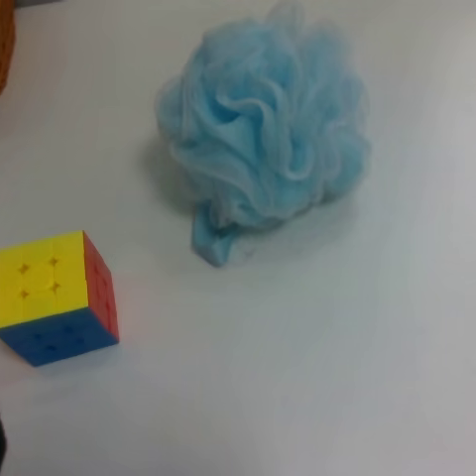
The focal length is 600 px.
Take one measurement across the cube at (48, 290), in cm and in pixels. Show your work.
True size ≈ 6.8 cm
Edge pixels: (37, 241), (64, 358)
Size in pixels = √((64 - 37)² + (358 - 241)²) = 120 px
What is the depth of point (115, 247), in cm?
38.0
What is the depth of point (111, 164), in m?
0.414
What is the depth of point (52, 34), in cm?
47.4
